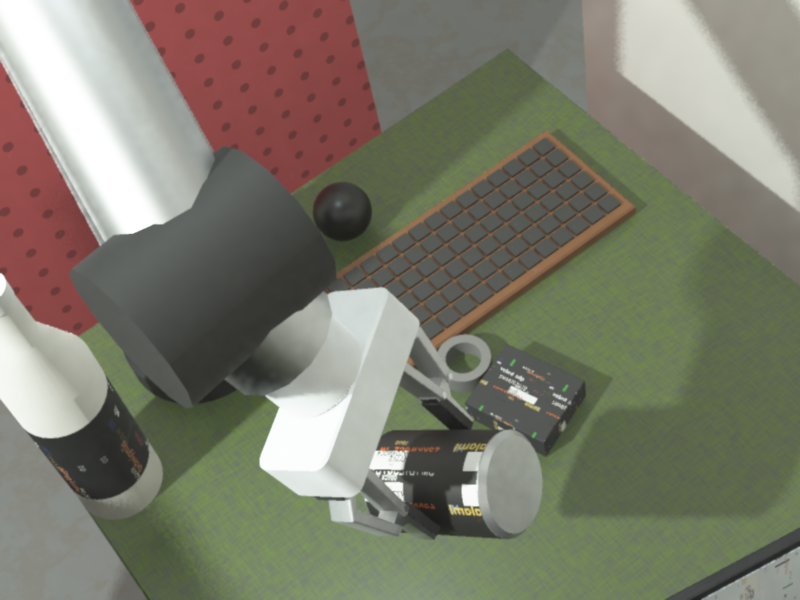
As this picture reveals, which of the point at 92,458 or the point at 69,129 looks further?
the point at 92,458

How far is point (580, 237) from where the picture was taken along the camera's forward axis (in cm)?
125.5

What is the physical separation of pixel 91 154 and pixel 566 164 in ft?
2.096

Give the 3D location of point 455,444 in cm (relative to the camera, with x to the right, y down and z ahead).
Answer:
(3.8, 9.9, 92.7)

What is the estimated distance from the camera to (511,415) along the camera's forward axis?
114.7 centimetres

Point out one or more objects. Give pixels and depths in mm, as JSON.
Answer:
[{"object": "keyboard", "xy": [491, 239], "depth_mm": 1266}, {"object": "ball", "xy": [342, 211], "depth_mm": 1268}]

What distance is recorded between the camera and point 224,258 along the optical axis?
0.744 m

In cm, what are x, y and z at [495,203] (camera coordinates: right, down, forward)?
(9.1, -9.2, 128.9)

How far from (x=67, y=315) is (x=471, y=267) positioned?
759 mm

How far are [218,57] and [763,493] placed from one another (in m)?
0.906

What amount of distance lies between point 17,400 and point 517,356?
1.380 ft

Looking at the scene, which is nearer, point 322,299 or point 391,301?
point 322,299

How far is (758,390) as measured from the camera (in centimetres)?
115.5

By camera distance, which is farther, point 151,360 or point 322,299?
point 322,299

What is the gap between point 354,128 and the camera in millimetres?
1934

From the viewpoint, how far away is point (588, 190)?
4.202ft

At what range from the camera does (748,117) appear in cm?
133.1

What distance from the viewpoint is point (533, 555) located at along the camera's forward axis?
110.3 centimetres
